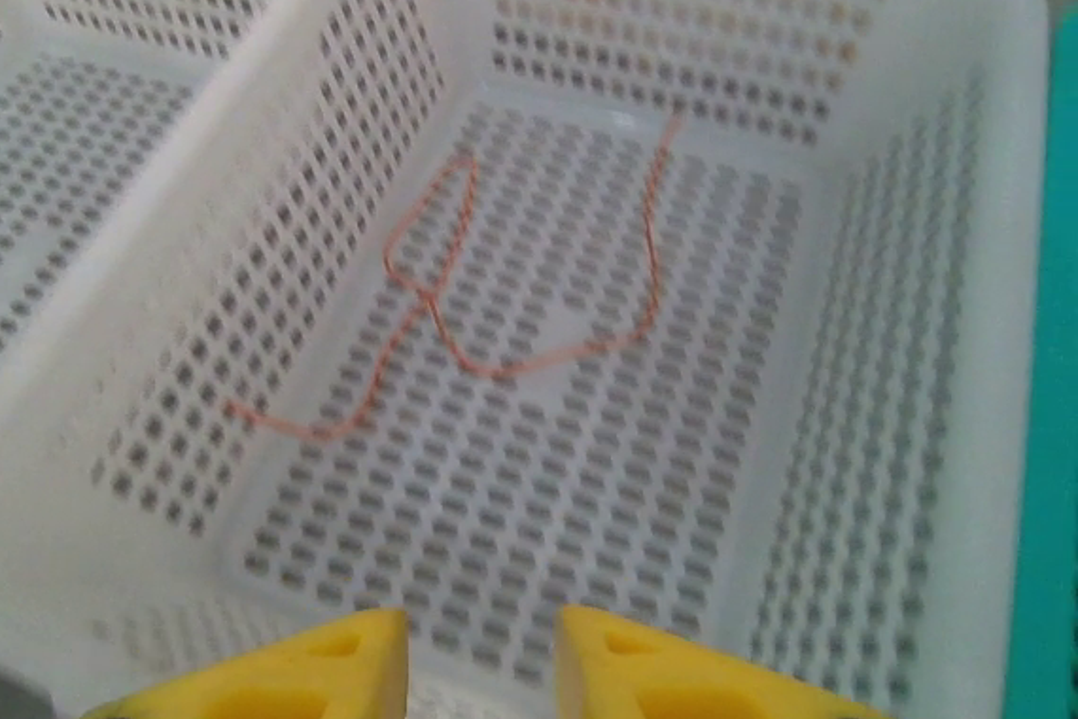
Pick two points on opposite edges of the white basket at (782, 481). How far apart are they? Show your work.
Physical size: about 27.7 cm
Edge pixels: (27, 337), (1026, 389)
Size in the image = sqrt((1026 - 27)^2 + (389 - 337)^2) = 1000 px
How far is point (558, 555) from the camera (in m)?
0.280
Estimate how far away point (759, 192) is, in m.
0.351
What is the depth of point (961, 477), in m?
0.190
